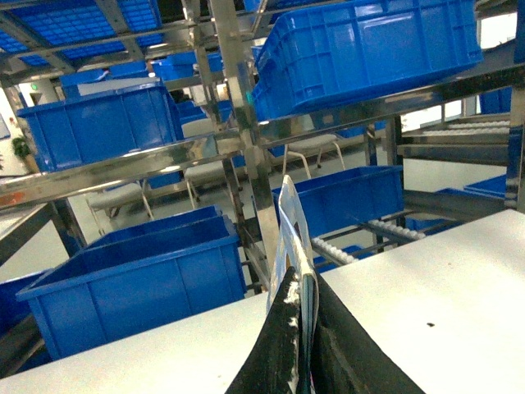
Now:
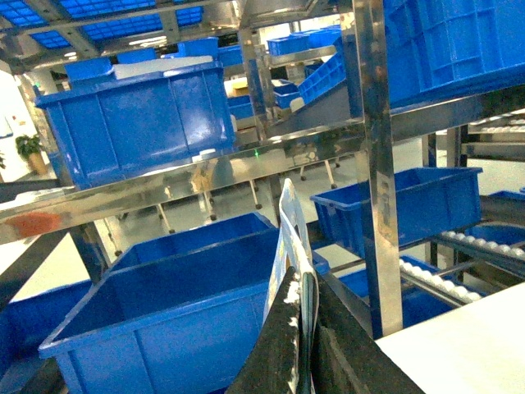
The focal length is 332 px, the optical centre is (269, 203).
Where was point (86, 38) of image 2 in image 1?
[63, 59]
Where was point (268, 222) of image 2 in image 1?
[219, 211]
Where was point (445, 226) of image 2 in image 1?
[371, 214]
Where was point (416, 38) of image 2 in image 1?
[285, 69]
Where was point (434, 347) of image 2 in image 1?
hidden
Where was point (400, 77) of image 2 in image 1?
[283, 96]
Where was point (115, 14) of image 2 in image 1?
[86, 40]
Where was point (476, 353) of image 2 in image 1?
hidden
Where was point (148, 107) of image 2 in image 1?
[105, 117]
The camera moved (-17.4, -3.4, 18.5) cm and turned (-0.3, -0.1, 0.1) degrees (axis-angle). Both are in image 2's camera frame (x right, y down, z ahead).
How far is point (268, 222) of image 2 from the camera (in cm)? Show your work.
Same point in image 1: (219, 211)
Lens distortion: small
Without the rotation = (219, 211) rotated by (0.3, 0.1, -0.1) degrees = (220, 209)
Disparity in x = 220 - 268 = -48 px
Pixels from centre = 220 - 269 = -49 px
Depth = (focal length × move right - pixels from centre × move ahead) / disparity = (332 × (-17.4) - (-49) × 18.5) / (-48) = (-5776.8 - (-906.5)) / (-48) = -4870.3 / (-48) = 101.5 cm
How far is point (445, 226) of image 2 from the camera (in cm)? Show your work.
Same point in image 1: (371, 214)
Lens distortion: small
Without the rotation = (371, 214) rotated by (0.3, 0.1, -0.1) degrees = (372, 212)
Disparity in x = 372 - 445 = -73 px
Pixels from centre = 372 - 269 = 103 px
Depth = (focal length × move right - pixels from centre × move ahead) / disparity = (332 × (-17.4) - 103 × 18.5) / (-73) = (-5776.8 - 1905.5) / (-73) = -7682.3 / (-73) = 105.2 cm
